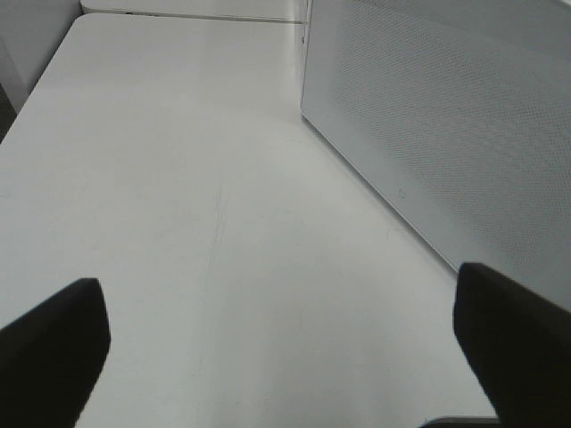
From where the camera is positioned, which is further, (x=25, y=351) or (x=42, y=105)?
(x=42, y=105)

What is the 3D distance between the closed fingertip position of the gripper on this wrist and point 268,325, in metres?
0.262

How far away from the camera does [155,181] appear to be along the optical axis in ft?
1.553

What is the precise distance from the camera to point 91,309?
0.111 meters

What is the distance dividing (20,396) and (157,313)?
0.302 meters

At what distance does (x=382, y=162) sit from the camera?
44.6 centimetres

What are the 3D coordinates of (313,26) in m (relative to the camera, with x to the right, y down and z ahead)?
(0.032, -0.179, 0.471)

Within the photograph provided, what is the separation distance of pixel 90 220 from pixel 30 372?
0.376 m

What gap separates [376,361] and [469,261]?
0.119 m

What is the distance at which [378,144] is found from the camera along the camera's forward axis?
0.441 metres

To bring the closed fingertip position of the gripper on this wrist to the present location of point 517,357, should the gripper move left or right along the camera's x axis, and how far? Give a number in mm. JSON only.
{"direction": "right", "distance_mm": 50}

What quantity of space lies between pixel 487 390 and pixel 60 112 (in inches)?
22.09

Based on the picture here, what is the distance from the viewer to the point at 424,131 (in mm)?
380

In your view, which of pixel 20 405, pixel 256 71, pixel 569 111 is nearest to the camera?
pixel 20 405

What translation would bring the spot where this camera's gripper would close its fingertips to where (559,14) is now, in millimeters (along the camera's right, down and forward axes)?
(157, -134, 132)

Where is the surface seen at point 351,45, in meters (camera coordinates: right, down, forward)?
(0.065, -0.144, 0.428)

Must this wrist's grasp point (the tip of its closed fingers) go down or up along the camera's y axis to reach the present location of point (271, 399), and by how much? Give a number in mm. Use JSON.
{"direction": "down", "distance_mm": 121}

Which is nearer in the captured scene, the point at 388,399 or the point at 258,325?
the point at 388,399

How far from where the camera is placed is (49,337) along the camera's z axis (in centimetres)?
9.4

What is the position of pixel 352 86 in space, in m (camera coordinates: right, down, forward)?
(0.070, -0.109, 0.446)

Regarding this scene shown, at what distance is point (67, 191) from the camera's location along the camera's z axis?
460mm

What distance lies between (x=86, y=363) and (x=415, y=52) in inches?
13.13

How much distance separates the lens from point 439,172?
0.380 m

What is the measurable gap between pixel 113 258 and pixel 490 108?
33.9cm

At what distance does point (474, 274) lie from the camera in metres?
0.111

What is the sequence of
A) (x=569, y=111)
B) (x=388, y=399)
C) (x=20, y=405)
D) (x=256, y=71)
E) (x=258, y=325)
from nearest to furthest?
(x=20, y=405) → (x=569, y=111) → (x=388, y=399) → (x=258, y=325) → (x=256, y=71)

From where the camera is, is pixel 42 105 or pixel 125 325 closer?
pixel 125 325
